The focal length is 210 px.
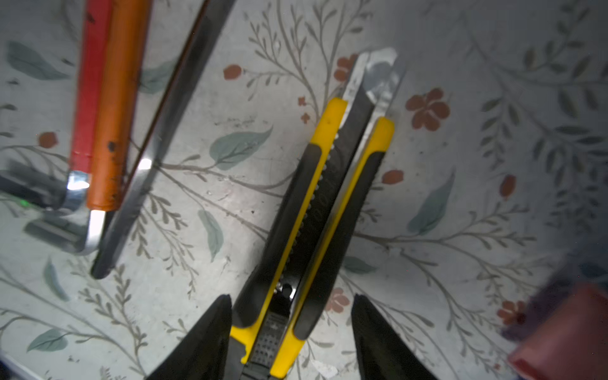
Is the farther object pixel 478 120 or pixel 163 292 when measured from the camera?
pixel 163 292

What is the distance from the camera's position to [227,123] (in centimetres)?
9.8

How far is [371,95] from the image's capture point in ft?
0.276

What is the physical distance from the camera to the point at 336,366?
0.401 feet

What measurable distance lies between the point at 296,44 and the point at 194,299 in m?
0.132

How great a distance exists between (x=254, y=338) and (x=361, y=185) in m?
0.083

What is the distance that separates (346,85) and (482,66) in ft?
0.177

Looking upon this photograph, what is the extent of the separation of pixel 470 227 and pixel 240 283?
11.7cm

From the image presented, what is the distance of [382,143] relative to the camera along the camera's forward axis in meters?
0.083

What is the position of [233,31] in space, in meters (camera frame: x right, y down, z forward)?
(-0.025, -0.060, 0.089)

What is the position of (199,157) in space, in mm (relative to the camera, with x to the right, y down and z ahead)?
(-45, -13, 103)

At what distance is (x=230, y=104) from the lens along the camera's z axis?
9.6 centimetres

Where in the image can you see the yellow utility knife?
[328, 197]

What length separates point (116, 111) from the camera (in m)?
0.093

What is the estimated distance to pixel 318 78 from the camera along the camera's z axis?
9.0cm

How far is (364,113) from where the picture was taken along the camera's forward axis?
0.277 feet

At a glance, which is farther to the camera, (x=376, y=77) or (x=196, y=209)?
(x=196, y=209)
